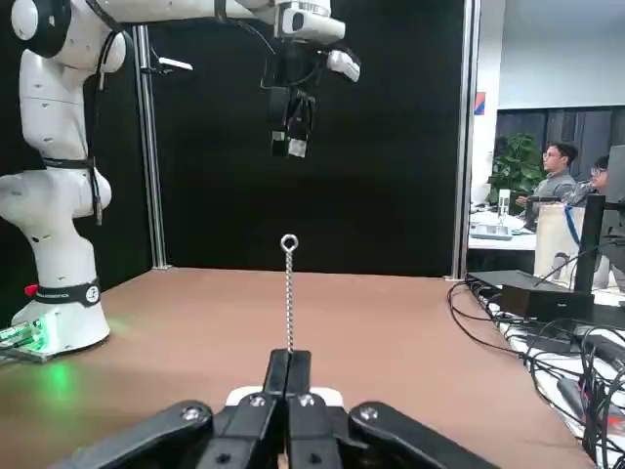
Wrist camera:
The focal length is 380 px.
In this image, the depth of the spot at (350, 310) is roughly 1.077 m.
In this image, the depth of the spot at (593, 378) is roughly 0.609 m.
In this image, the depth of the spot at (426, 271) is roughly 1.374 m.
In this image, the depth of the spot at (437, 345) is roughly 0.865 m.
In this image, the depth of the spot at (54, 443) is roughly 0.560 m.
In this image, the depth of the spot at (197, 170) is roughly 1.451 m.
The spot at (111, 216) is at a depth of 1.265 m.
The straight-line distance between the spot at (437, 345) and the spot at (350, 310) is 0.282 m.
